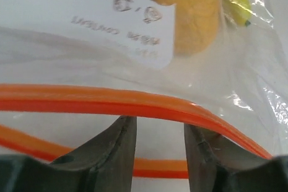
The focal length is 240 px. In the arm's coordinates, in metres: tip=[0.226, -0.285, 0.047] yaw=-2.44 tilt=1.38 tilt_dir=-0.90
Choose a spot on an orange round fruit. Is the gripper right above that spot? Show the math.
Orange round fruit: pixel (196, 12)
Going straight down, the gripper lands at: (154, 132)
Offset right in the image ≈ 0.028 m
Offset up in the image ≈ 0.083 m
Image right, in the arm's axes = (cos(yaw), sin(yaw)) = (cos(-2.44), sin(-2.44)) = (-0.764, -0.645)
Image up, in the arm's axes = (-sin(yaw), cos(yaw)) = (0.645, -0.764)
Move = offset right * image right + offset up * image up = 0.028 * (-0.764, -0.645) + 0.083 * (0.645, -0.764) = (0.032, -0.081) m
New position = tip + move = (0.226, -0.285) + (0.032, -0.081) = (0.258, -0.366) m
Length of the move = sqrt(0.032^2 + (-0.081)^2) = 0.087 m
Lined up (within 0.02 m)? 0.087 >= 0.02, so no
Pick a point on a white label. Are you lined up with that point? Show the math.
White label: pixel (81, 17)
Going straight down, the gripper lands at: (154, 132)
Offset right in the image ≈ -0.048 m
Offset up in the image ≈ 0.044 m
Image right, in the arm's axes = (cos(yaw), sin(yaw)) = (cos(-2.44), sin(-2.44)) = (-0.764, -0.645)
Image up, in the arm's axes = (-sin(yaw), cos(yaw)) = (0.645, -0.764)
Move = offset right * image right + offset up * image up = -0.048 * (-0.764, -0.645) + 0.044 * (0.645, -0.764) = (0.065, -0.003) m
New position = tip + move = (0.226, -0.285) + (0.065, -0.003) = (0.291, -0.288) m
Length of the move = sqrt(0.065^2 + (-0.003)^2) = 0.065 m
Lined up (within 0.02 m)? 0.065 >= 0.02, so no
